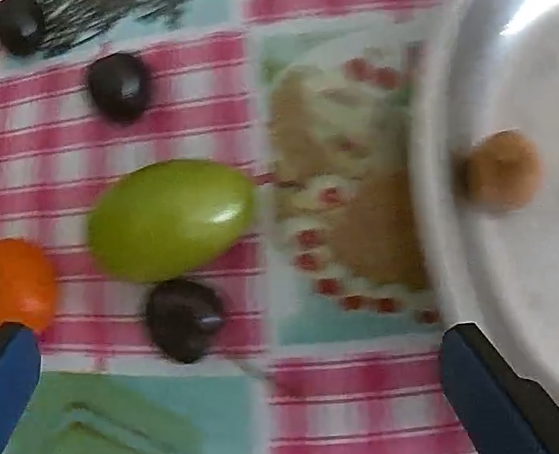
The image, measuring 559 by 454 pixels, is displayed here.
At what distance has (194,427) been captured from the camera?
0.528 ft

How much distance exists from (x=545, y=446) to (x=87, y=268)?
16.1 centimetres

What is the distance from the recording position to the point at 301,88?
0.177 meters

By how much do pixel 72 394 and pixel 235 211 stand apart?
9.6cm

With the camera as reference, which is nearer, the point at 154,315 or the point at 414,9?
the point at 154,315

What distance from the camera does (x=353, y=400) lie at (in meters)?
0.157

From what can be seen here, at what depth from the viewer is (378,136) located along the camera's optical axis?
17.1cm

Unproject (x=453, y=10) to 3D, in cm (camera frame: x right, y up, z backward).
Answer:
(5.8, 6.8, -14.0)

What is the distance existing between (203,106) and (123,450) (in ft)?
0.438

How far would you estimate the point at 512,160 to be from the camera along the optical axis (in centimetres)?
14.1

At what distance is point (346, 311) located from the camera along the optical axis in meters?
0.163

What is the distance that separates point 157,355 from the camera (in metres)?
0.167

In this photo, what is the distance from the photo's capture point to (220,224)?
147mm

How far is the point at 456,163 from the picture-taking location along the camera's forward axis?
15.1 centimetres

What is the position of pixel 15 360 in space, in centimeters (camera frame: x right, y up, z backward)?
(-5.5, -3.0, -9.1)

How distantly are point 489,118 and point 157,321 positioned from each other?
13.4 centimetres

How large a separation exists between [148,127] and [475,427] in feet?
0.500

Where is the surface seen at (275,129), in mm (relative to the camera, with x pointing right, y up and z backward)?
(-1, 35, -176)

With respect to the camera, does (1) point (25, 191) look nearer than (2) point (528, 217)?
No

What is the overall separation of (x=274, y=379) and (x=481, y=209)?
0.090 meters
